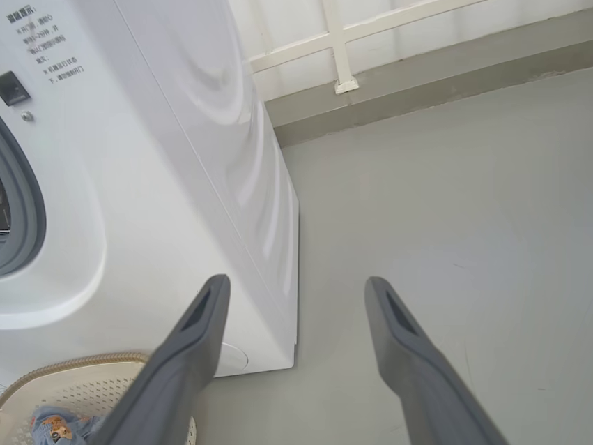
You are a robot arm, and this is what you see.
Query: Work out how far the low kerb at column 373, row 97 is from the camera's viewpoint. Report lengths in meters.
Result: 0.939
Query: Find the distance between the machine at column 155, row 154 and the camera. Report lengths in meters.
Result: 0.267
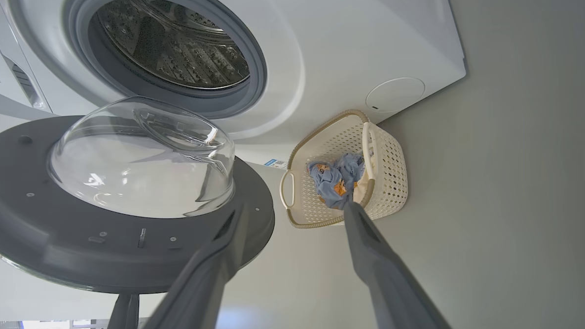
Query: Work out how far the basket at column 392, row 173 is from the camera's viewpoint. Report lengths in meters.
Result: 0.446
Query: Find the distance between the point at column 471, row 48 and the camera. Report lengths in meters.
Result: 0.428
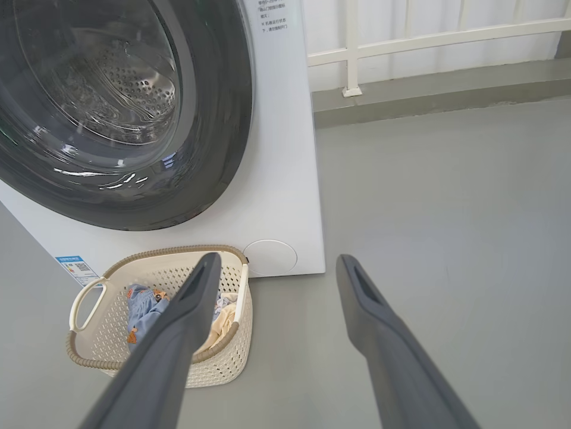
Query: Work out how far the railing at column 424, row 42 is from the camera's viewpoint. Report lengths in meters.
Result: 1.026
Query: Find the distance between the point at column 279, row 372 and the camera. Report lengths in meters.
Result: 0.459
